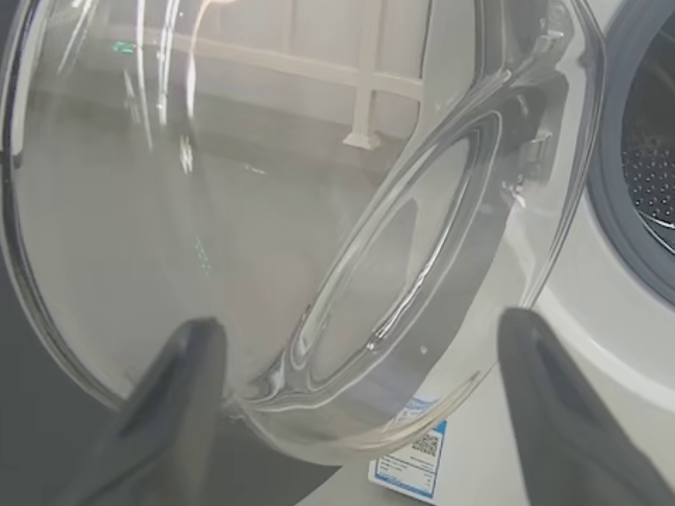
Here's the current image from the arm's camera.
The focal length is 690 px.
Comparing the surface at (544, 381) and the surface at (331, 183), the more distant object is the surface at (331, 183).
Seen from the camera, the surface at (223, 72) lies at a depth of twenty-six centimetres.
The distance between the lens and the surface at (361, 58) is thirty centimetres.
From where the picture was taken, the surface at (585, 434) is about eight centimetres away.
The surface at (158, 59) is at a depth of twenty-four centimetres.
Relative to the camera, the surface at (190, 154) sits at a depth of twenty-five centimetres.
